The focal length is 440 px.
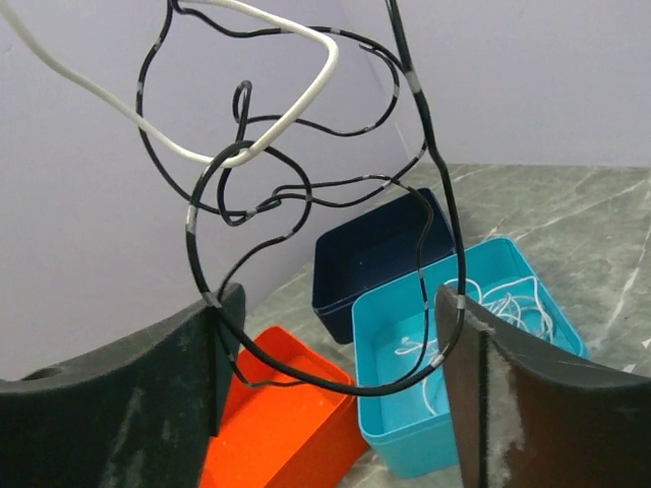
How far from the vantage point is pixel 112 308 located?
2.064 feet

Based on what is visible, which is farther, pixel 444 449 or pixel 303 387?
pixel 303 387

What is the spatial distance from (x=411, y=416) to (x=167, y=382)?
0.350 meters

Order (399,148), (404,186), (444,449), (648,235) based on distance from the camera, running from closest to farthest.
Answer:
(444,449), (648,235), (404,186), (399,148)

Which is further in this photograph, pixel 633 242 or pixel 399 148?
pixel 399 148

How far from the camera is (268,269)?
0.736m

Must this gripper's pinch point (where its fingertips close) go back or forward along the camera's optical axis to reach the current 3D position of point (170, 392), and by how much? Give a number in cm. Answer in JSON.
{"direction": "back", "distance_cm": 5.6}

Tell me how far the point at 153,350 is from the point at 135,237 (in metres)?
0.585

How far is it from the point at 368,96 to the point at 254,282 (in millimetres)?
387

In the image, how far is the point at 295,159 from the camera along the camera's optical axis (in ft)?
2.415

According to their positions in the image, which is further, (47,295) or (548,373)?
(47,295)

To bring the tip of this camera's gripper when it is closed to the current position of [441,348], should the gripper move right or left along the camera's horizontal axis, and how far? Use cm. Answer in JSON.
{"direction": "right", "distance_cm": 3.0}

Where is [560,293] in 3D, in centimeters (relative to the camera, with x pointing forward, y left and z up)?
(42.1, -23.4, -4.9)

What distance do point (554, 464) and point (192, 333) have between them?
0.080 m

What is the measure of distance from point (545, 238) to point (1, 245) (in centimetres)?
64.9

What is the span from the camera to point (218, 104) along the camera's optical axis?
0.660 m

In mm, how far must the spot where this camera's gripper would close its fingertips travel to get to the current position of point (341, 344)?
398

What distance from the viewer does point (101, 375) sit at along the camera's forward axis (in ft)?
0.254

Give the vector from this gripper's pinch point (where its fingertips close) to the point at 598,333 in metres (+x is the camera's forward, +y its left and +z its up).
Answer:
(0.217, -0.233, -0.060)

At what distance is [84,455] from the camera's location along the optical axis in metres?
0.064

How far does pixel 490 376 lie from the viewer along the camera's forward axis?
0.278ft

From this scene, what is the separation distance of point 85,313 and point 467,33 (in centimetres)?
64.1

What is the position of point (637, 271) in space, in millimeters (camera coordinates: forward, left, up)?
(393, -294, -26)

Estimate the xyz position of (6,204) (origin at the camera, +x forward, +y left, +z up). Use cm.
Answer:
(55.2, 38.1, 4.7)

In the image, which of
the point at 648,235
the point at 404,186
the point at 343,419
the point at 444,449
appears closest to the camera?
the point at 444,449

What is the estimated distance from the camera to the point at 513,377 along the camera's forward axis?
0.073m

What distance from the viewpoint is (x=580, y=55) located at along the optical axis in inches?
19.05
